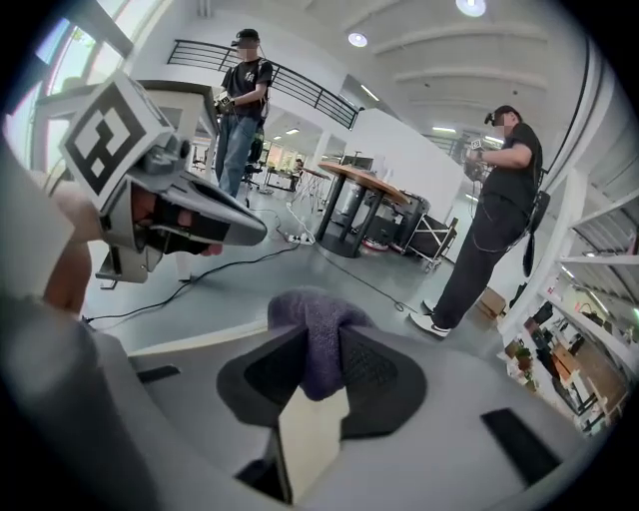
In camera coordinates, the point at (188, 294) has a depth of 1.7ft.
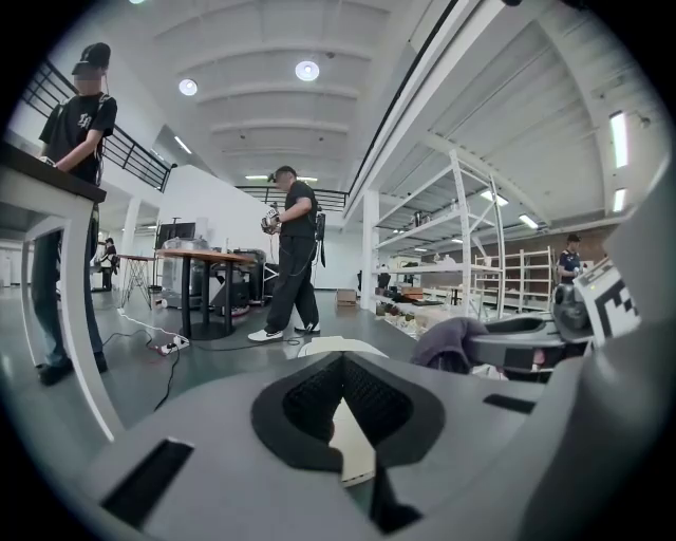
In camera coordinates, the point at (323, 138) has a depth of 16.2ft.
